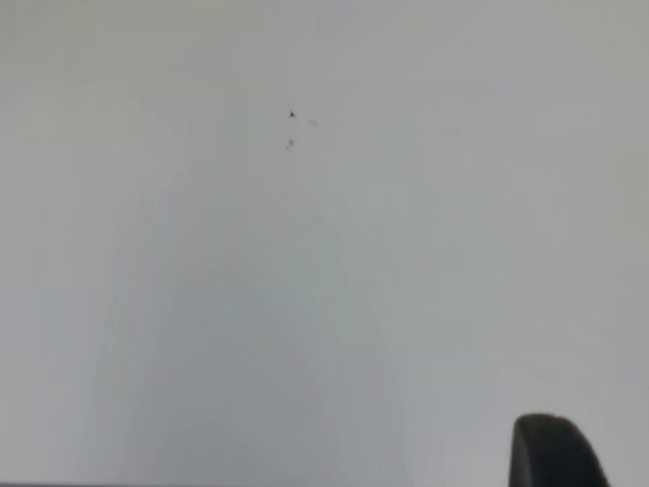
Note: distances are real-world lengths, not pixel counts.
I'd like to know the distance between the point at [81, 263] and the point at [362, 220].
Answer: 162 mm
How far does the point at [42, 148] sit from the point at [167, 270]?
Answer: 114 mm
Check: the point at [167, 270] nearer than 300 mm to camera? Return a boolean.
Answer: false
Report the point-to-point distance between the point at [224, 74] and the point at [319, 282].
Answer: 156 mm
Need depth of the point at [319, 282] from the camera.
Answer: 509 mm
